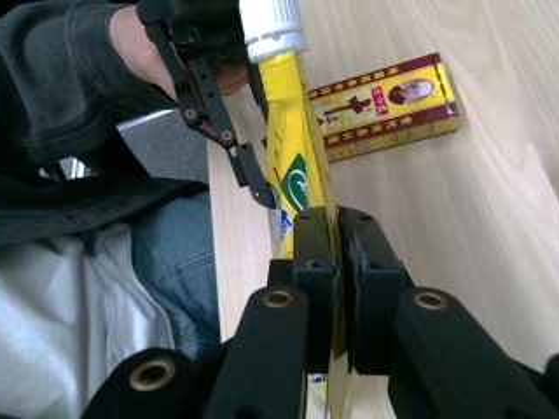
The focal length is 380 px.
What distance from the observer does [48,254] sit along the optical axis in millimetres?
383

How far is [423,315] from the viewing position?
0.208ft

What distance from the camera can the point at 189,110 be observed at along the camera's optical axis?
22.1 cm

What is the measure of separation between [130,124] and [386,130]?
1327mm

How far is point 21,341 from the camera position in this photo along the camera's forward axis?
0.31 metres

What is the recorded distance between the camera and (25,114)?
0.36 m

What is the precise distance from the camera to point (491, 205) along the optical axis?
0.25 metres

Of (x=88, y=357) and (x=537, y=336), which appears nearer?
(x=537, y=336)

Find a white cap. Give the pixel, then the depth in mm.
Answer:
(271,21), 104 mm

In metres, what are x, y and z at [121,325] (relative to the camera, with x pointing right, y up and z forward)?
(-0.159, -0.117, 0.388)

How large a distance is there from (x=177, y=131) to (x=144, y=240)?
0.93 metres

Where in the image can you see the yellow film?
(294, 175)

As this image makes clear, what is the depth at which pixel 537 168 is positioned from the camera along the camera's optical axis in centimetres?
24.8

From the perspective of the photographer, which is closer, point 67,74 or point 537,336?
point 537,336

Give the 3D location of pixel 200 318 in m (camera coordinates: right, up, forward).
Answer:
(-0.090, -0.124, 0.435)

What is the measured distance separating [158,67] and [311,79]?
0.447ft

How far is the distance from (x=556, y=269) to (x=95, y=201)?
45.0cm

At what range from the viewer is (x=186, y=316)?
0.43 metres

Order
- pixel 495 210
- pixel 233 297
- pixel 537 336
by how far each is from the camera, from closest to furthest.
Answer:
pixel 537 336 < pixel 495 210 < pixel 233 297
